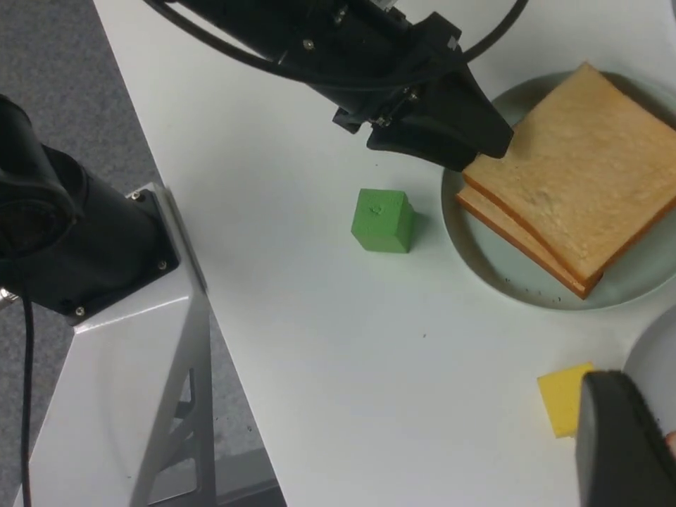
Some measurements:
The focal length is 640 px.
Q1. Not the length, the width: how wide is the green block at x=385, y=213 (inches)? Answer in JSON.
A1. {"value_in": 1.7}

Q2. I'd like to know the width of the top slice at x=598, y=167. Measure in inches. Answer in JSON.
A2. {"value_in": 4.3}

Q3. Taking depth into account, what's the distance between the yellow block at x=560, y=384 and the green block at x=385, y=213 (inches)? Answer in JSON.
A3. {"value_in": 6.6}

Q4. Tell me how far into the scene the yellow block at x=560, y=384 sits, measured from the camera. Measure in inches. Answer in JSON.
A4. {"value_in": 14.9}

